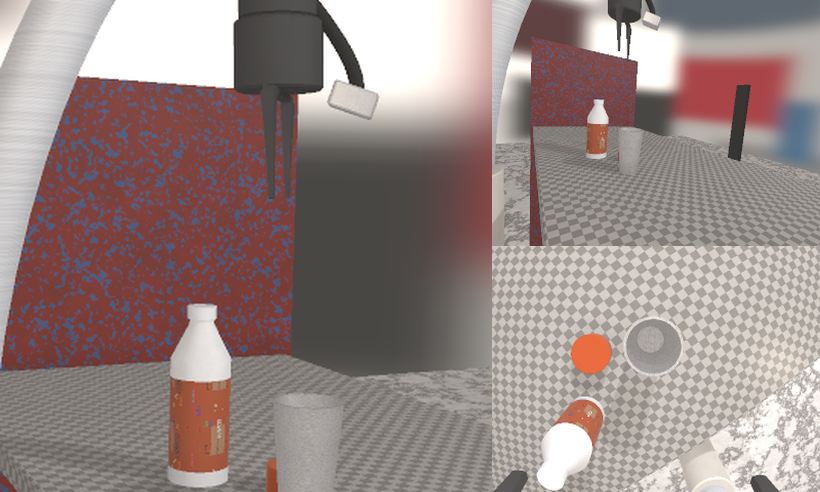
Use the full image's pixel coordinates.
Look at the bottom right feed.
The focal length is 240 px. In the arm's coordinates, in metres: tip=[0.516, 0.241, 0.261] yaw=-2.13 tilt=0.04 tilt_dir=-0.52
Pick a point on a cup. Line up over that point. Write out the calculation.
Cup: pixel (653, 345)
Where the gripper would land: (642, 360)
Error right in the image: about 0.017 m
Error up in the image: about 0.024 m
Image right, in the arm's axes = (cos(yaw), sin(yaw)) = (cos(-2.13), sin(-2.13)) = (-0.531, -0.848)
Image up, in the arm's axes = (-sin(yaw), cos(yaw)) = (0.848, -0.531)
Move = error right * image right + error up * image up = 0.017 * (-0.531, -0.848) + 0.024 * (0.848, -0.531) = (0.011, -0.027) m
New position = tip + move = (0.516, 0.241) + (0.011, -0.027) = (0.527, 0.214) m
Distance to move = sqrt(0.011^2 + (-0.027)^2) = 0.029 m
Lined up before the move (within 0.02 m)? 0.029 >= 0.02, so no
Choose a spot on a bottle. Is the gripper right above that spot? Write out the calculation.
Bottle: pixel (570, 442)
Where the gripper would land: (642, 360)
Error right in the image: about -0.079 m
Error up in the image: about -0.070 m
Image right, in the arm's axes = (cos(yaw), sin(yaw)) = (cos(-2.13), sin(-2.13)) = (-0.531, -0.848)
Image up, in the arm's axes = (-sin(yaw), cos(yaw)) = (0.848, -0.531)
Move = error right * image right + error up * image up = -0.079 * (-0.531, -0.848) + (-0.070) * (0.848, -0.531) = (-0.017, 0.104) m
New position = tip + move = (0.516, 0.241) + (-0.017, 0.104) = (0.499, 0.345) m
Distance to move = sqrt((-0.017)^2 + 0.104^2) = 0.105 m
Lined up (within 0.02 m)? 0.105 >= 0.02, so no
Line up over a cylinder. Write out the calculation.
Cylinder: pixel (591, 353)
Where the gripper would land: (642, 360)
Error right in the image: about -0.073 m
Error up in the image: about 0.015 m
Image right, in the arm's axes = (cos(yaw), sin(yaw)) = (cos(-2.13), sin(-2.13)) = (-0.531, -0.848)
Image up, in the arm's axes = (-sin(yaw), cos(yaw)) = (0.848, -0.531)
Move = error right * image right + error up * image up = -0.073 * (-0.531, -0.848) + 0.015 * (0.848, -0.531) = (0.051, 0.054) m
New position = tip + move = (0.516, 0.241) + (0.051, 0.054) = (0.567, 0.295) m
Distance to move = sqrt(0.051^2 + 0.054^2) = 0.074 m
Lined up before the move (within 0.02 m)? 0.074 >= 0.02, so no
